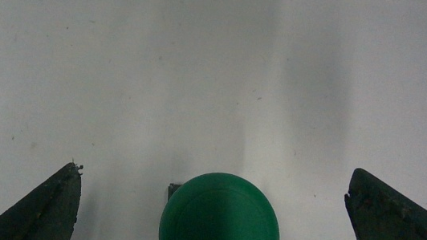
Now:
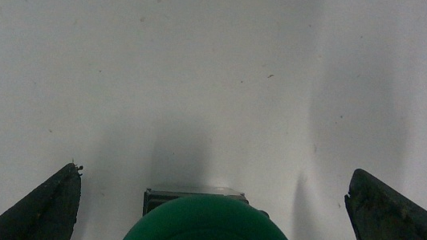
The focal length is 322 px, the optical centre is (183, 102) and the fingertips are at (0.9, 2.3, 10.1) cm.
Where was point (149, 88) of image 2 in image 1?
[167, 110]
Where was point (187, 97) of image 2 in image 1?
[196, 116]
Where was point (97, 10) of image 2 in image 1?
[126, 51]
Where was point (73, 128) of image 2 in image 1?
[110, 142]
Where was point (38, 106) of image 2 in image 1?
[83, 125]
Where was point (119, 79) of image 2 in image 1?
[145, 104]
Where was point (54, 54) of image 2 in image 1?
[94, 85]
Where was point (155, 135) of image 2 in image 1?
[173, 146]
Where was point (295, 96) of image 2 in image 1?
[278, 113]
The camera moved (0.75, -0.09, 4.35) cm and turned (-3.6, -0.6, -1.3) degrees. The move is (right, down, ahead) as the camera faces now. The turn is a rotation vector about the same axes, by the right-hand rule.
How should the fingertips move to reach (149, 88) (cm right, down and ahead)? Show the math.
Same point in image 1: (167, 110)
Lens distortion: small
With the camera's turn undone = (167, 110) rotated by (3.6, 0.6, 1.3) degrees = (170, 89)
Disparity in x = 170 − 149 = 21 px
Pixels from centre = 170 − 183 = -13 px
Depth = (focal length × move right − pixels from centre × move ahead) ÷ disparity = (322 × 0.75 − (-13) × 4.35) ÷ 21 = (241.5 − (-56.55)) ÷ 21 = 298.05 ÷ 21 = 14.2 cm
Right of the camera = (x − centre x) × depth ÷ focal length = (149 − 183) × 14.2 ÷ 322 = -1.5 cm
Down from the camera = (y − centre y) × depth ÷ focal length = (88 − 102) × 14.2 ÷ 322 = -0.6 cm
Offset = (right, down, depth) − fingertips = (-1.5, -0.6, 14.2) − (0.9, 2.3, 10.1) = (-2.4, -2.9, 4.1) cm
Would the fingertips close on that exact spot? no
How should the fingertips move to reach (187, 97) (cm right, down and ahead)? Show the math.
Same point in image 1: (196, 116)
Lens distortion: small
With the camera's turn undone = (196, 116) rotated by (3.6, 0.6, 1.3) degrees = (199, 96)
Disparity in x = 199 − 187 = 12 px
Pixels from centre = 199 − 183 = 16 px
Depth = (focal length × move right − pixels from centre × move ahead) ÷ disparity = (322 × 0.75 − 16 × 4.35) ÷ 12 = (241.5 − 69.6) ÷ 12 = 171.9 ÷ 12 = 14.3 cm
Right of the camera = (x − centre x) × depth ÷ focal length = (187 − 183) × 14.3 ÷ 322 = 0.2 cm
Down from the camera = (y − centre y) × depth ÷ focal length = (97 − 102) × 14.3 ÷ 322 = -0.2 cm
Offset = (right, down, depth) − fingertips = (0.2, -0.2, 14.3) − (0.9, 2.3, 10.1) = (-0.7, -2.5, 4.2) cm
Would the fingertips close on that exact spot? no
